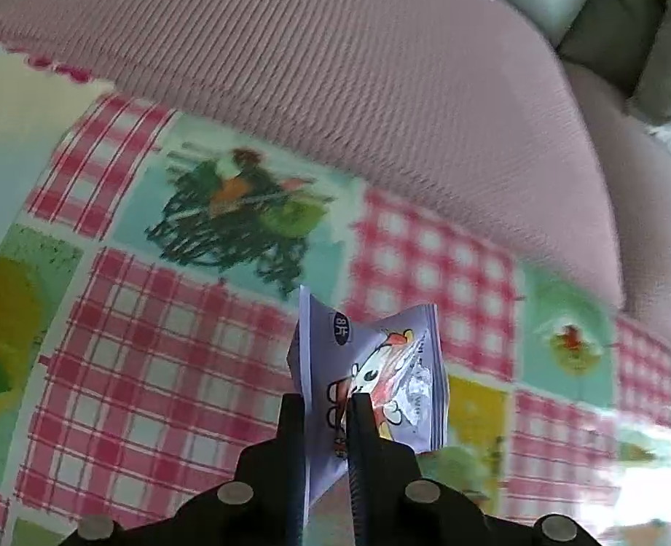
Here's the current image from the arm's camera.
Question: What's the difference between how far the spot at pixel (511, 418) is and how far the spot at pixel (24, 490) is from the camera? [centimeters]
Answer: Roughly 11.3 cm.

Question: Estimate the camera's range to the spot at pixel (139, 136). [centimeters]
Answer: About 22.0 cm from the camera.

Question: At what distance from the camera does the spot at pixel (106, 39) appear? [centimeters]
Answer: 25.4 cm, roughly.

